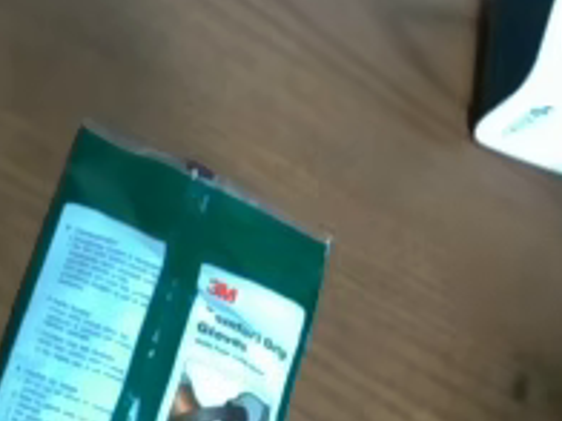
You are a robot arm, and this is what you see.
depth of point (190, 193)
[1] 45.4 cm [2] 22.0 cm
[1]

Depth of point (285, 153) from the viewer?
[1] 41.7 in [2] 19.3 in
[2]

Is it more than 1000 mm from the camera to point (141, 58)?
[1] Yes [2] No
[2]

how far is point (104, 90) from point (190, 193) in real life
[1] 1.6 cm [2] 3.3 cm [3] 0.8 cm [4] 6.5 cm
[4]

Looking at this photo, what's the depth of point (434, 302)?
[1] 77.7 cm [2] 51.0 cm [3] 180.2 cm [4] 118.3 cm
[2]

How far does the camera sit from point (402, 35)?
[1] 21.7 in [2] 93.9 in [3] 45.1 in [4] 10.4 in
[1]

